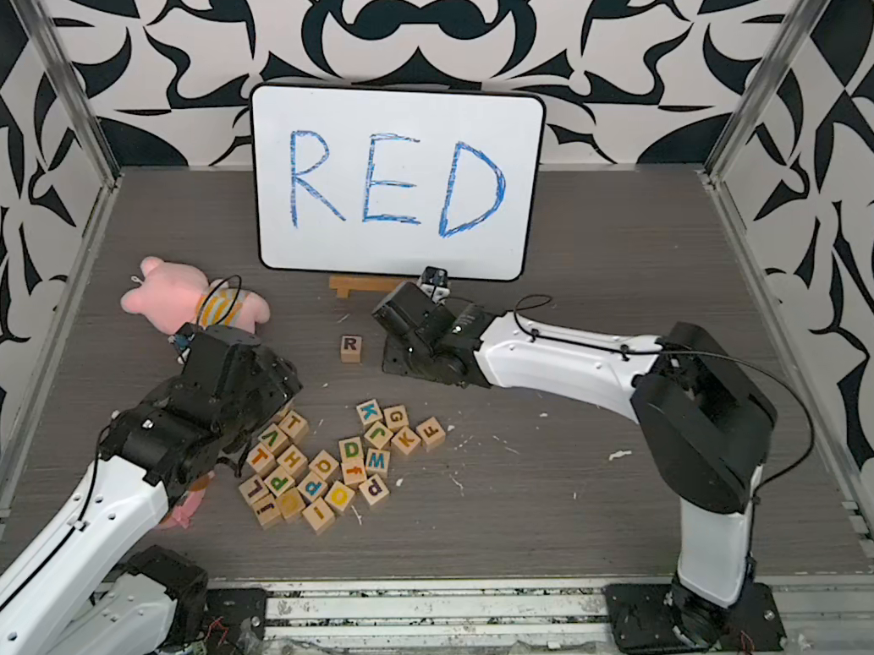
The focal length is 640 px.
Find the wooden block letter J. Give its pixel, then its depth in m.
(377, 435), 0.876 m
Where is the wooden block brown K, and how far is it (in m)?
(406, 439), 0.872 m
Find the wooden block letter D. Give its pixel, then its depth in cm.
(352, 450), 86.2 cm
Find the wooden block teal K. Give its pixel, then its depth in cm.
(369, 411), 89.9 cm
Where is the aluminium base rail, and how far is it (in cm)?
(565, 626), 76.4 cm
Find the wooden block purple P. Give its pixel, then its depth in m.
(373, 489), 0.830 m
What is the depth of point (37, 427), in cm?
94.0
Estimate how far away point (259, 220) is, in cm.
98.6
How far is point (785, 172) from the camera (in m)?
1.072
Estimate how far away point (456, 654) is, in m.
0.739
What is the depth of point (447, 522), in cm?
83.5
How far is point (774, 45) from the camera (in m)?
1.056
